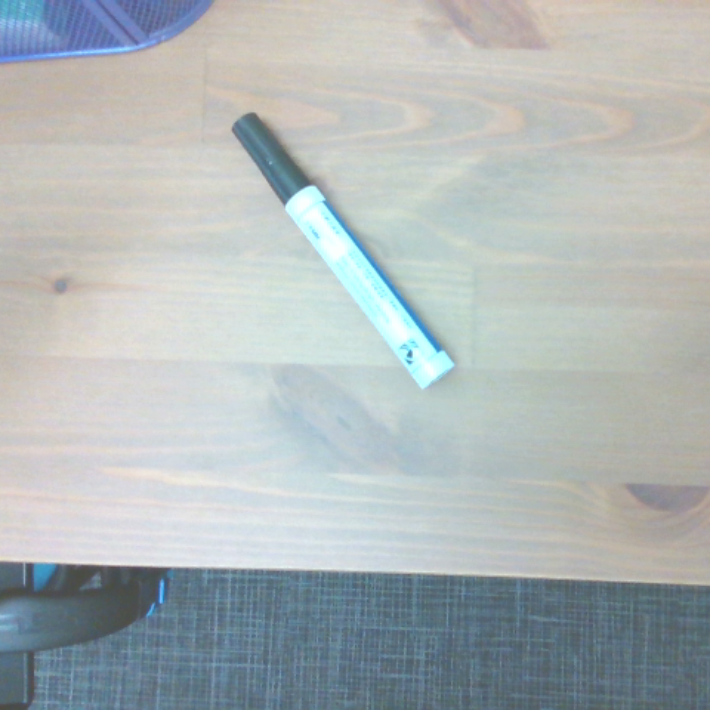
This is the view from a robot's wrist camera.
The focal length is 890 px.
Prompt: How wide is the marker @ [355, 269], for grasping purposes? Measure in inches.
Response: 0.6

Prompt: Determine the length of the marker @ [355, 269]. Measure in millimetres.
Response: 137

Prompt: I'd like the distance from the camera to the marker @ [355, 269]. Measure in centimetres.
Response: 36.9

